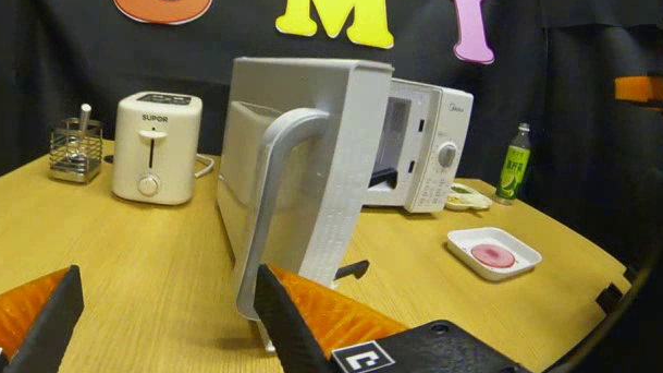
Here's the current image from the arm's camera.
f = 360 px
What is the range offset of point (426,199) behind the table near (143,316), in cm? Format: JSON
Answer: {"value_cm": 38.4}
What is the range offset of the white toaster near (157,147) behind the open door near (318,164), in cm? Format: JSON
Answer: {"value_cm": 22.5}
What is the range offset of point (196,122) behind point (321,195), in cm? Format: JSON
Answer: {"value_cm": 26.0}
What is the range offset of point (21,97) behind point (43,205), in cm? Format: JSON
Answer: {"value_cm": 24.9}
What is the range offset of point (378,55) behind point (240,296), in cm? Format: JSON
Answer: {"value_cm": 74.4}
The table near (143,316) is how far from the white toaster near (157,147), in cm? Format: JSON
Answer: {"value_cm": 27.6}
